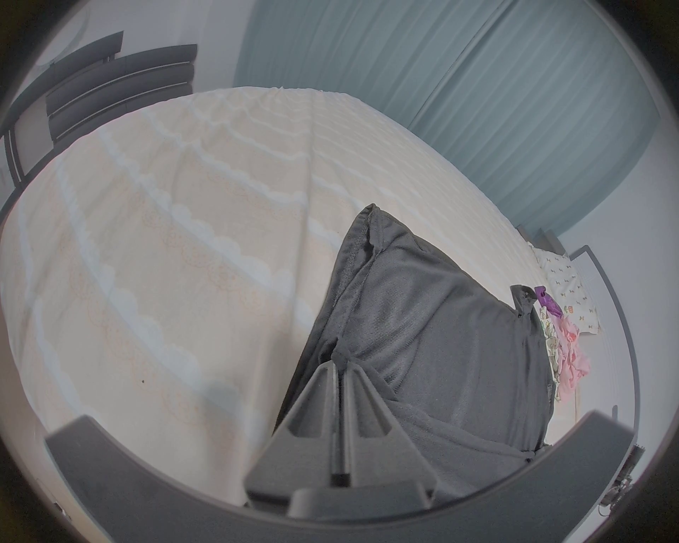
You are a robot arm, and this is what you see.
Prompt: what's the gap in depth from point (x=395, y=278) to point (x=301, y=129)
Response: 10.4 cm.

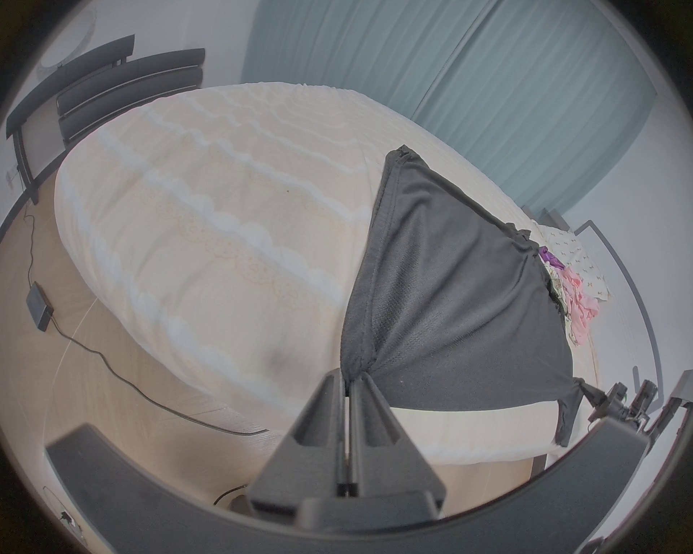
Prompt: what's the gap in depth from point (x=420, y=145) to point (x=486, y=127)
Response: 45.9 cm.

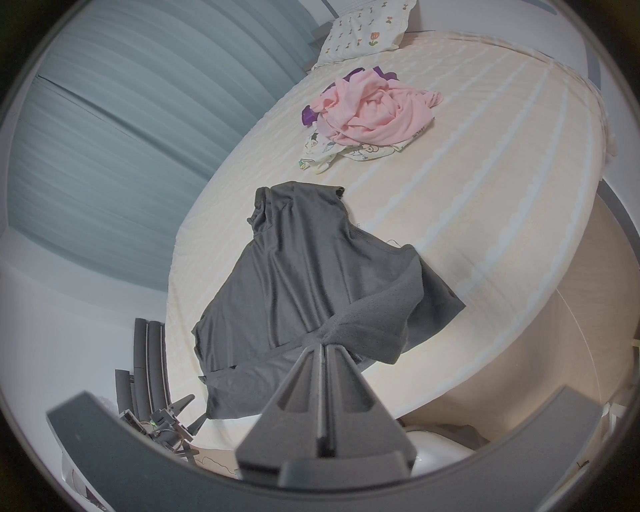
Prompt: what's the gap in depth from point (x=275, y=369) to point (x=330, y=154)
Response: 6.2 cm.

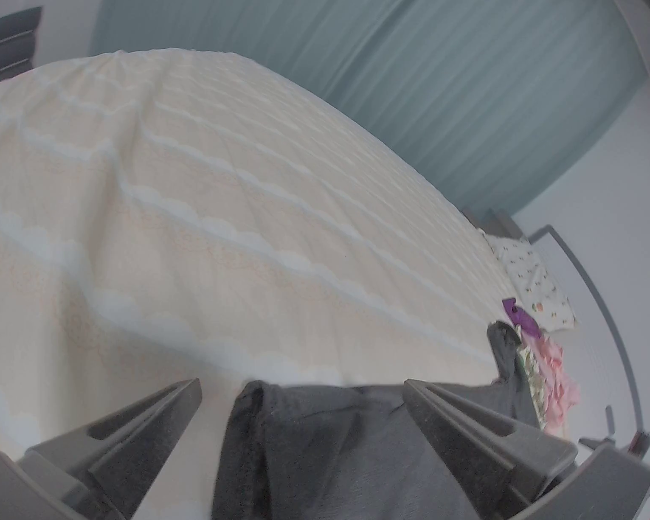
Prompt: what's the gap in depth from point (x=234, y=119) to point (x=434, y=125)
Response: 89.3 cm.

